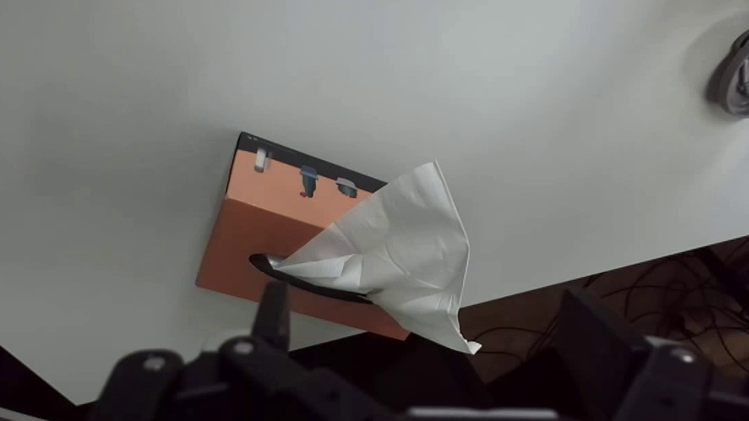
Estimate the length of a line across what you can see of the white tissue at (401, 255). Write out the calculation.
Actual span ≈ 13.3 cm
Edge pixels: (379, 304), (440, 171)
Apparent span = √((440 − 379)² + (304 − 171)²) = 146 px
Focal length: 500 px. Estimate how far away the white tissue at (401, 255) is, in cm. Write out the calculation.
Distance = focal length × actual span / apparent span = 500 × 13.3 / 146 = 45.5 cm
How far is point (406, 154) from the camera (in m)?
0.543
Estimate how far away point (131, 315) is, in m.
0.693
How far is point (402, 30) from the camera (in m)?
0.461
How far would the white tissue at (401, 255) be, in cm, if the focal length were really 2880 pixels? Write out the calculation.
Distance = focal length × actual span / apparent span = 2880 × 13.3 / 146 = 262.4 cm
